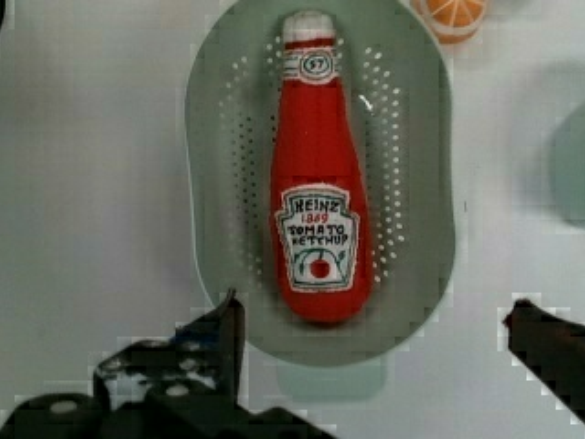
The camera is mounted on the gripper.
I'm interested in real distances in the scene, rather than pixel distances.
dist the spot at column 148, row 86 to the spot at column 512, row 185: 28.6 cm.
the spot at column 33, row 284 depth: 42.0 cm.
depth of the spot at column 148, row 86: 42.9 cm.
